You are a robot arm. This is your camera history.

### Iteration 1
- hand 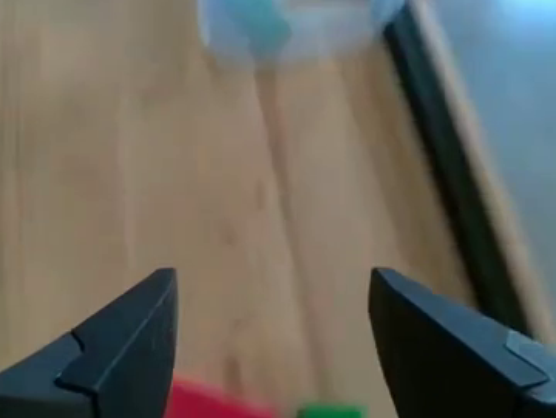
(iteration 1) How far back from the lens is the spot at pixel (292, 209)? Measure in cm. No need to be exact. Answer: roughly 29 cm

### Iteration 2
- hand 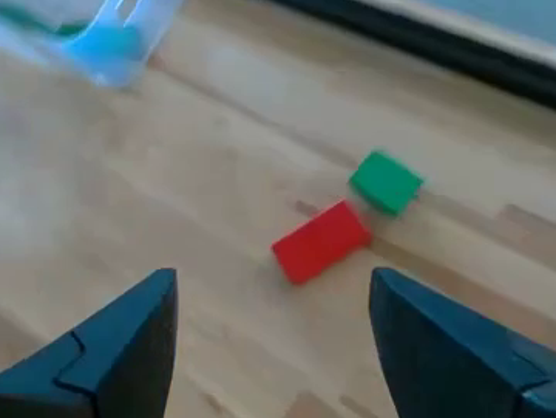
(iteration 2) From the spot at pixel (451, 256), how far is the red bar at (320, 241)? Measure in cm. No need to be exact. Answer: roughly 8 cm
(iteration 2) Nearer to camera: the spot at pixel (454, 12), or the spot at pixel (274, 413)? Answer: the spot at pixel (274, 413)
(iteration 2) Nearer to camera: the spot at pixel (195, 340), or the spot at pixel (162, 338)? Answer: the spot at pixel (162, 338)
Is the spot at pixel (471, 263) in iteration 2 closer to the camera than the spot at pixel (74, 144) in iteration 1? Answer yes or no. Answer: no
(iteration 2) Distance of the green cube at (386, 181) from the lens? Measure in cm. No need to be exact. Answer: roughly 33 cm
